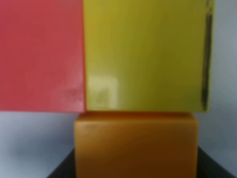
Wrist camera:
Measure pixel 22,106 to the red cube at 37,52, straight line. I need it in cm.
1.8
For this image, determine the depth of the orange cube at 135,150. I need it in cm.
8.3
How far apart, point to point, are the yellow cube at 145,52 and the orange cube at 135,150 in cm?
3.3
